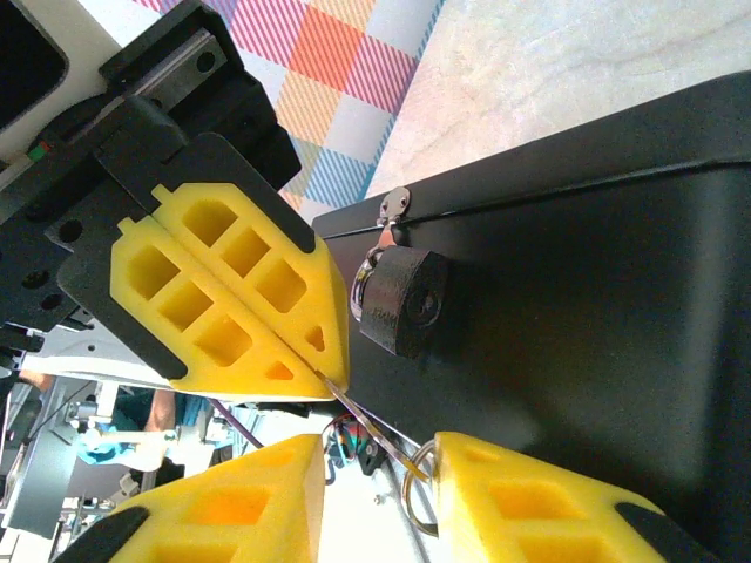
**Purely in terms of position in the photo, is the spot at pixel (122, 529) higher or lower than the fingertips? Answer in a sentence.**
The spot at pixel (122, 529) is lower in the photo.

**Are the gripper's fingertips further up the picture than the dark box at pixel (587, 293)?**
No.

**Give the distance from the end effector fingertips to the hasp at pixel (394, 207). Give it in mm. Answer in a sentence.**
The separation between the fingertips and the hasp at pixel (394, 207) measures 100 millimetres.

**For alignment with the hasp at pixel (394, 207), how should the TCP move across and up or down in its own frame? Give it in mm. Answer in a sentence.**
The sideways and vertical offset from the gripper's axis to the hasp at pixel (394, 207) is 7 millimetres right and 22 millimetres up.

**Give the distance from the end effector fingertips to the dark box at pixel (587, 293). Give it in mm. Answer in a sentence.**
The separation between the fingertips and the dark box at pixel (587, 293) measures 53 millimetres.

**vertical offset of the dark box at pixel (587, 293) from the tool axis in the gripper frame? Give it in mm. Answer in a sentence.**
The gripper's vertical error to the dark box at pixel (587, 293), expressed in its own frame, is 30 millimetres up.

